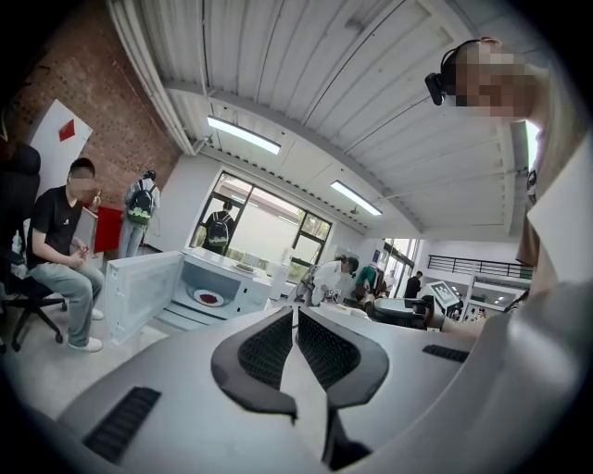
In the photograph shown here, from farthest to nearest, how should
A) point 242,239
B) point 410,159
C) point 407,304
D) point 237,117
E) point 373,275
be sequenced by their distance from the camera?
point 373,275 > point 242,239 > point 237,117 > point 410,159 > point 407,304

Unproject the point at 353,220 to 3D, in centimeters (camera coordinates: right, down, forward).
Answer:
(184.6, -62.9, 436.3)

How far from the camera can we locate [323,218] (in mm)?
4291

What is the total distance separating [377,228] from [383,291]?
7.638 feet

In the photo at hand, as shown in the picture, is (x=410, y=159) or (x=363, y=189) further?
(x=363, y=189)

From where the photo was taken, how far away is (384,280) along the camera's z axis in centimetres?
479.1

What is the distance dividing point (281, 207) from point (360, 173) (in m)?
2.472

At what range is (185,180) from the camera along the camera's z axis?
9.289 ft

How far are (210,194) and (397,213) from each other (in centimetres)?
451.8

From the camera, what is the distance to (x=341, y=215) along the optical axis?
13.760 feet

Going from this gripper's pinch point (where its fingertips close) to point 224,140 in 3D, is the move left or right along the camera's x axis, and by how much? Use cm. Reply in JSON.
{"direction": "left", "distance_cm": 161.0}

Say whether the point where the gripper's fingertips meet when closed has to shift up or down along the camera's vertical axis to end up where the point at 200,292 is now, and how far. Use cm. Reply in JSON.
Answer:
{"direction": "down", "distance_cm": 22.7}

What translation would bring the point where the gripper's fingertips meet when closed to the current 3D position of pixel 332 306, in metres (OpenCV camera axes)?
(0.454, 0.822, 1.593)

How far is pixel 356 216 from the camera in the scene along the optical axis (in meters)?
4.022

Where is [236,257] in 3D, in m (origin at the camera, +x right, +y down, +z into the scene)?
(-1.623, 0.483, 3.610)

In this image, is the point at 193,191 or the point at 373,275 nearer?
the point at 193,191

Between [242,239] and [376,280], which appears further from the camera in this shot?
[376,280]

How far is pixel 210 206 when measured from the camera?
3.364 m

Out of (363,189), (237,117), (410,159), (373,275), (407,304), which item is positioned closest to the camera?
(407,304)

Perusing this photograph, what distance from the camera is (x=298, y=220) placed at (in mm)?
4179

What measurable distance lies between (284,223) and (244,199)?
133.5cm

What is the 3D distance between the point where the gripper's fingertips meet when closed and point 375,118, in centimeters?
201.5

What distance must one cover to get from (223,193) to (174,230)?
157.2cm

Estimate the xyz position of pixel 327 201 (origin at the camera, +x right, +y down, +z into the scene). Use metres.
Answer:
(0.870, -1.098, 3.843)

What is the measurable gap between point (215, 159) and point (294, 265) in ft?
12.133

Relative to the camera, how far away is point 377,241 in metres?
4.881

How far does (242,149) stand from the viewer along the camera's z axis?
8.986ft
